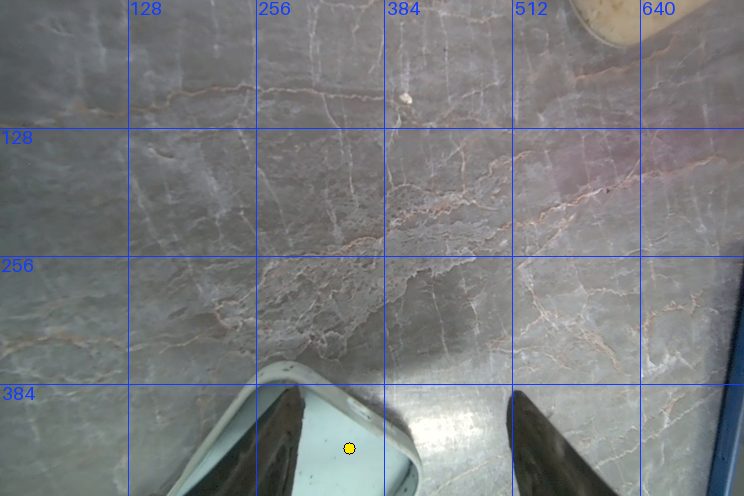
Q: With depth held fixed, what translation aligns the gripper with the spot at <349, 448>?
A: Move the gripper 0.021 metres left and 0.028 metres down.
